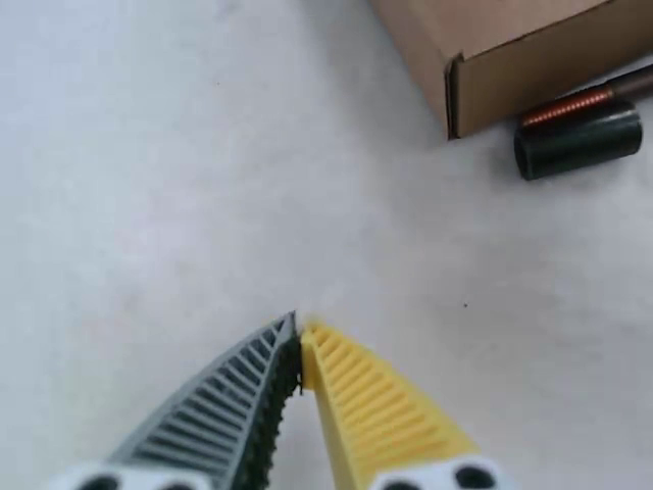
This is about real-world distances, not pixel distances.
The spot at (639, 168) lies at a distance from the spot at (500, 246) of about 5.3 centimetres.
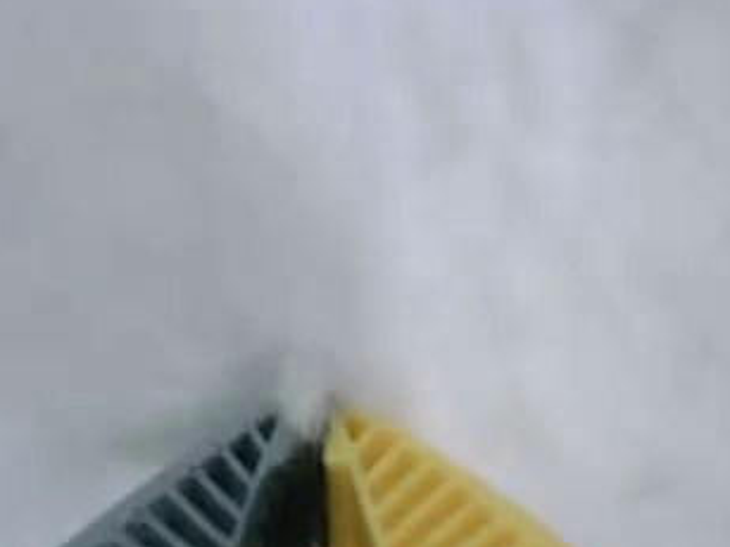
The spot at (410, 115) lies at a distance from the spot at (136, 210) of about 3.4 centimetres.
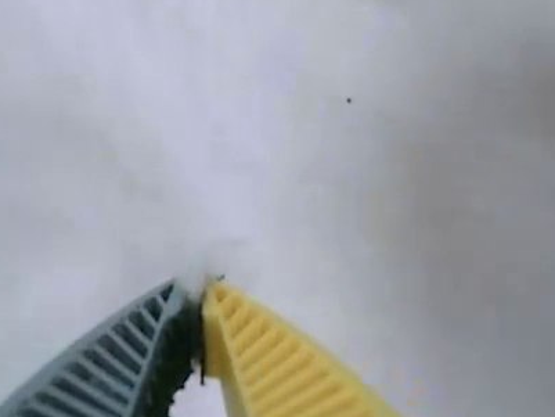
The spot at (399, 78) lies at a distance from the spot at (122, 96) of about 6.3 centimetres.
